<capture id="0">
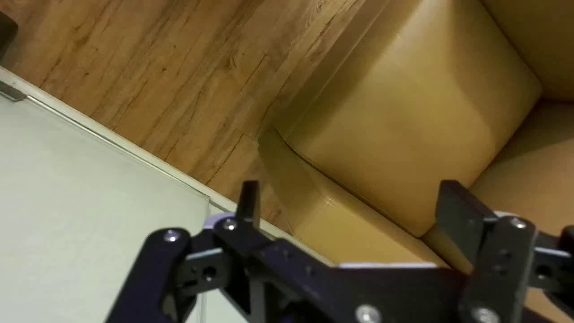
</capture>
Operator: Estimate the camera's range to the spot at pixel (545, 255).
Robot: 0.111 m
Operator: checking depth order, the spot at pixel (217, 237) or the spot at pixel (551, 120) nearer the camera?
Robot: the spot at pixel (217, 237)
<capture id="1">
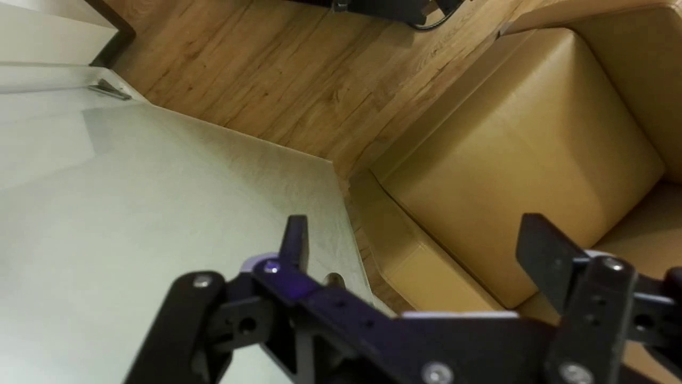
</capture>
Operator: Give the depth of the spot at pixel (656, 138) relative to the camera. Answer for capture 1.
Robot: 0.899 m
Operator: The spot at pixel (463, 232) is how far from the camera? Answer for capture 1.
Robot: 0.926 m
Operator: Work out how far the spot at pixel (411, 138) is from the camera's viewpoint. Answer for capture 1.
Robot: 1.056 m
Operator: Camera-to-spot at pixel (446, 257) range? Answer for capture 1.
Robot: 0.834 m
